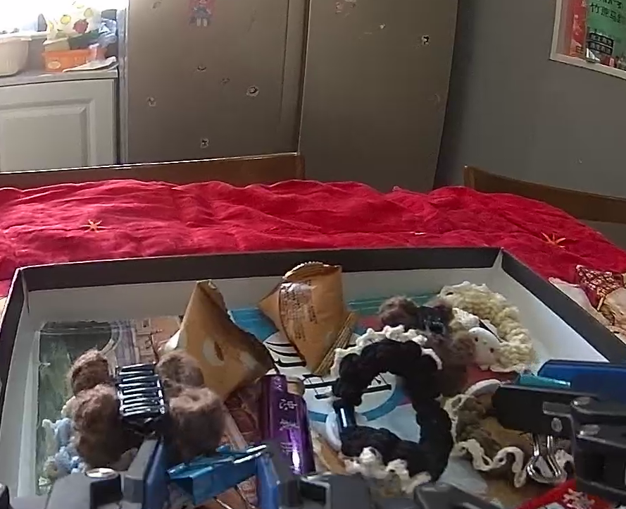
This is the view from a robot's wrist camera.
Depth estimate for the spot at 204,226, please. Answer in cm. Tell me briefly.
Close to 42.2 cm.
Would you say the spot at 334,273 lies more than 15 cm from where the camera is? (yes/no)
Yes
What distance is the spot at 120,405 from the camera at in cm? Tell me briefly.
Looks like 15.4 cm.
In the actual world, the spot at 204,226 is how far from the spot at 120,405 in cm? Tell me briefly.
About 27.8 cm.
In this photo, does the spot at 561,227 lie less than 80 cm from the point the shot was taken from? (yes/no)
Yes
Could you estimate how far the spot at 515,39 is from the camera in cm? Tell me briefly.
Maybe 130.6 cm.
